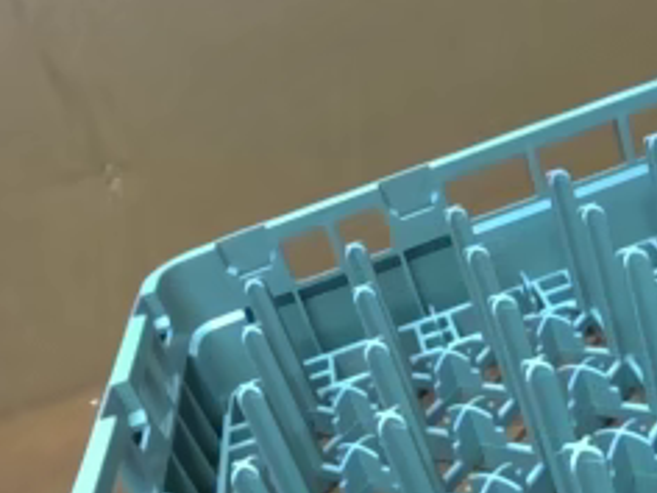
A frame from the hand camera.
<question>How far does point (4, 246) lie from the point of view of this shot?
A) 49.5 inches
B) 24.7 inches</question>
<answer>B)</answer>
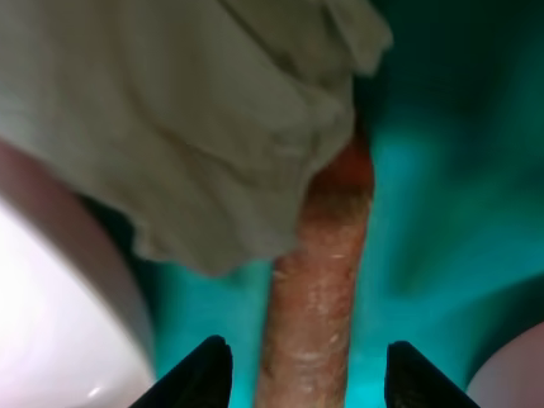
<question>How far does point (192, 318) lie from the point of view of this shot?
A) 4.6 inches
B) 9.2 inches
C) 18.5 inches</question>
<answer>A)</answer>
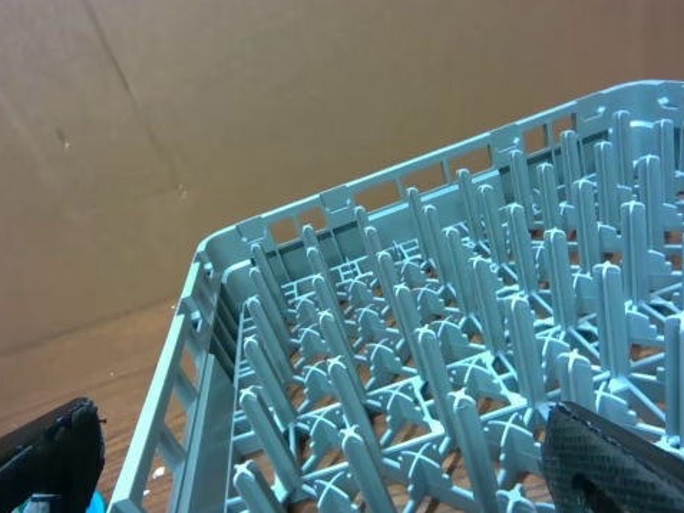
<question>How far does point (233, 437) lie from the point of view of this shot?
A) 22.8 inches
B) 8.1 inches
C) 13.6 inches</question>
<answer>C)</answer>
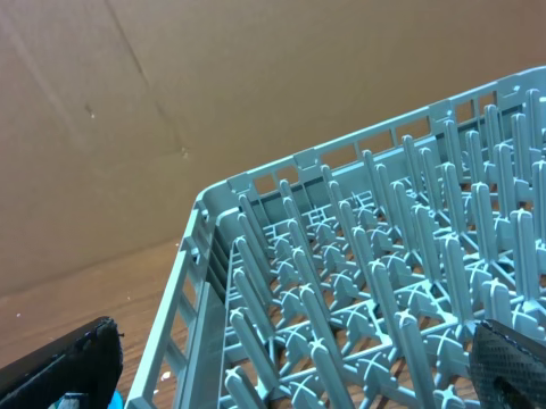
<question>How far does point (513, 163) lie from the point of view of this shot?
A) 38.2 inches
B) 25.4 inches
C) 11.3 inches
D) 17.0 inches</question>
<answer>D)</answer>
